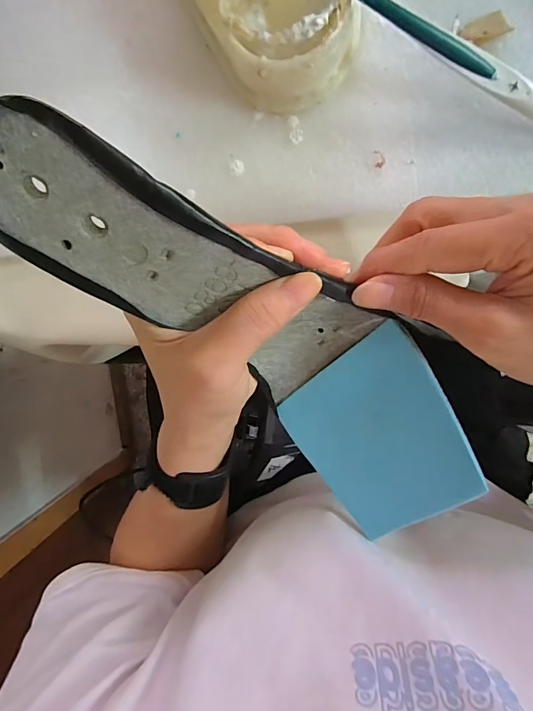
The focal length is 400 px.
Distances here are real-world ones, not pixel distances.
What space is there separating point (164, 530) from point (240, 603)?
0.287ft

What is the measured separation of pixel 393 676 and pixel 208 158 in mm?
276

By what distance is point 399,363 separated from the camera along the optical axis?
0.195 m

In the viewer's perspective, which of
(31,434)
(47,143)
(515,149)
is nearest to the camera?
(47,143)

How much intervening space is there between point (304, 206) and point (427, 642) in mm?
222

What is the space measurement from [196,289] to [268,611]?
0.159m

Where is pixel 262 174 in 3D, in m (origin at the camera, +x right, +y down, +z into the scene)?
(-0.003, -0.116, 0.238)

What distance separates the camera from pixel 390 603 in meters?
0.195

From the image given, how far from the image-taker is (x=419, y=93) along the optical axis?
0.221m

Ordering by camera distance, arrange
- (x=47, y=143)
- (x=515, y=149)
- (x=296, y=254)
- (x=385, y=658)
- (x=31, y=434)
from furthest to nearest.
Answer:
(x=31, y=434), (x=515, y=149), (x=385, y=658), (x=296, y=254), (x=47, y=143)

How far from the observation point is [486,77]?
0.646ft

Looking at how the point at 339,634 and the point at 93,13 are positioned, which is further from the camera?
the point at 93,13

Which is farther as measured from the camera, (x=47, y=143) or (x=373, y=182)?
(x=373, y=182)

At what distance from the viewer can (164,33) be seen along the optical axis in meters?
0.234

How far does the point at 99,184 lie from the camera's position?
123mm

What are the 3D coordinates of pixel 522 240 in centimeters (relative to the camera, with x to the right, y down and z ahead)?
(8.9, -4.2, 14.0)

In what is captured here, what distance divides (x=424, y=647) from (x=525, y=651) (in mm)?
45

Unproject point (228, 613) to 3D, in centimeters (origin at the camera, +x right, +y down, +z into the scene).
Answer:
(-2.0, 12.2, 20.7)

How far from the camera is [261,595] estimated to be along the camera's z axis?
0.212 m

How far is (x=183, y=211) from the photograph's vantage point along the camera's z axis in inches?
5.15

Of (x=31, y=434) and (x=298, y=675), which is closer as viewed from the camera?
(x=298, y=675)

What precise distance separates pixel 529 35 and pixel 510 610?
0.971 feet

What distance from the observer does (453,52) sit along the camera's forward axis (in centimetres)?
19.2
